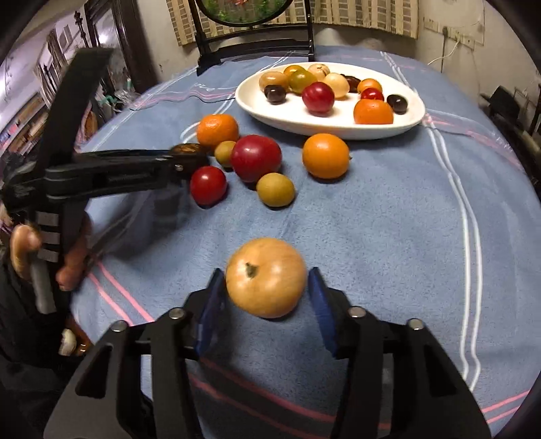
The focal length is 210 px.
From the look of it, the spot at (260,129) is 227 millimeters from the camera.
The range from the camera to the spot at (229,349) is 96 millimeters.
In camera coordinates, the spot at (272,277) has a depth of 96 millimeters.
The z-distance from the camera to the spot at (283,335) is 101 millimeters.
Out of the spot at (96,266) and the spot at (148,328), closest to the camera is the spot at (148,328).
The distance from the camera to the spot at (277,229) is 144 millimeters.
The estimated distance from the spot at (283,335) to the spot at (96,266) is 168 millimeters.
